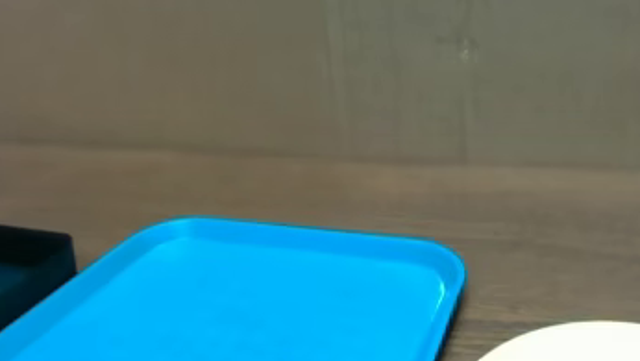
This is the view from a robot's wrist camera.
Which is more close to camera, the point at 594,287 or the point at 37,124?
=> The point at 594,287
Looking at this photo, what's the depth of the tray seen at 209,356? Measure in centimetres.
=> 40.3 cm
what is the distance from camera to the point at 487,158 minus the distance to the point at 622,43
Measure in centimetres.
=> 10.3 cm
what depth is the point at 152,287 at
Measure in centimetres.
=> 49.6 cm
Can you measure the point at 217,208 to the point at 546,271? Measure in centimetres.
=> 33.4 cm
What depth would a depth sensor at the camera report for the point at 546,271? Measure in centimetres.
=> 43.5 cm
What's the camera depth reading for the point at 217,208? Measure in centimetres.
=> 62.3 cm
